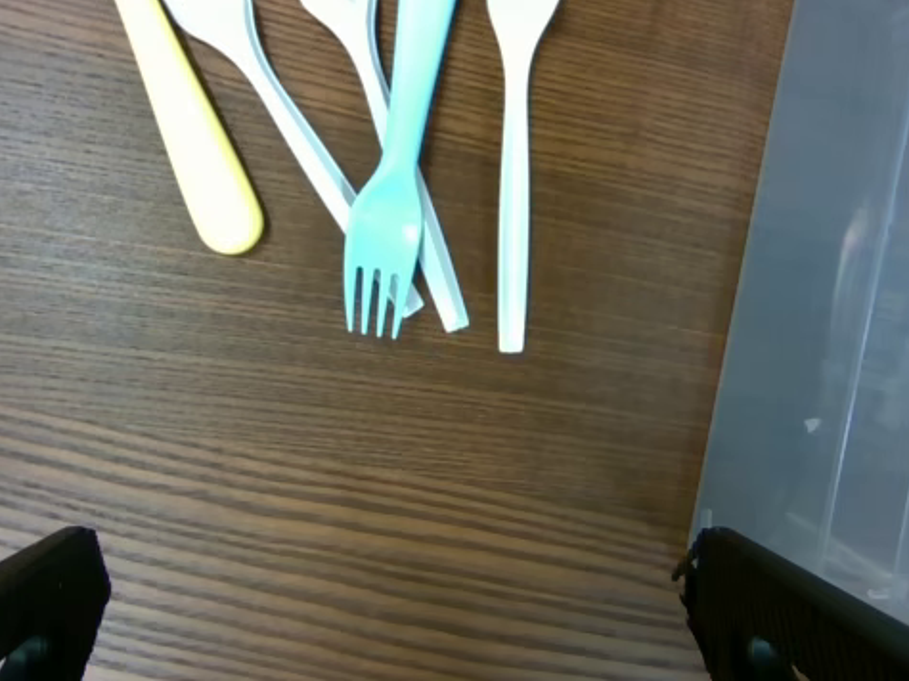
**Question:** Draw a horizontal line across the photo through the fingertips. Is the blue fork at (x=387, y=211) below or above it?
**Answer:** above

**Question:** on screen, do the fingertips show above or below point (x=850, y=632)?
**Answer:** above

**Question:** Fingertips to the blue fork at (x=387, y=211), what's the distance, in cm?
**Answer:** 14 centimeters

